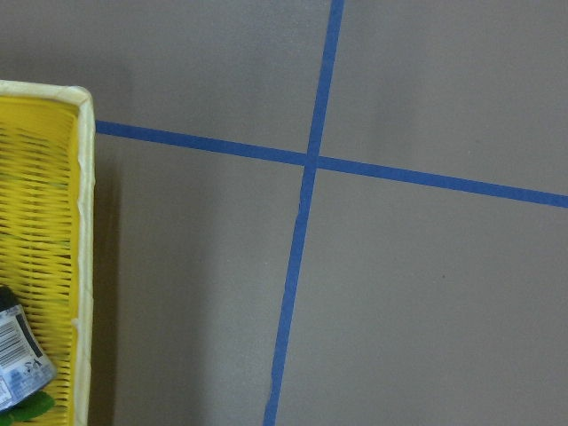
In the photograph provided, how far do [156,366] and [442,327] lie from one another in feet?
0.787

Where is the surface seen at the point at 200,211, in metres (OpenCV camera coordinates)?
(-0.067, 0.000, 0.328)

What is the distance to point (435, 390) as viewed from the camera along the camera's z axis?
1.147ft

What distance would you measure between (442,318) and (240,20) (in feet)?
0.966

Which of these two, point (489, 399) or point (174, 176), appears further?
point (489, 399)

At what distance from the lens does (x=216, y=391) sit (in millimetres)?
338

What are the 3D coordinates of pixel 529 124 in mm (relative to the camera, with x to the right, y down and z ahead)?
(204, -72, 340)

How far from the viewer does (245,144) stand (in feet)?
1.075

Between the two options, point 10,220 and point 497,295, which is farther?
point 497,295

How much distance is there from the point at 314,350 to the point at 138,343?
143 mm

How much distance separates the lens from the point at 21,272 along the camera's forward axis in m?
0.311

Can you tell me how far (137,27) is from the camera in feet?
1.045

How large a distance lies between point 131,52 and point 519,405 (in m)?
0.438

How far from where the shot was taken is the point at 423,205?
33.9cm

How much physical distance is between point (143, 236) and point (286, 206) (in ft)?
0.382

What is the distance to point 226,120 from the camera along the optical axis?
32.6cm

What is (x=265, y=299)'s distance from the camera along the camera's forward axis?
1.102 feet

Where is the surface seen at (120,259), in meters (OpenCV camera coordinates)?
(-0.130, 0.038, 0.325)

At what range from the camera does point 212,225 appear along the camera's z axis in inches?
12.96

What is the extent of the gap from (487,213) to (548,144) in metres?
0.077
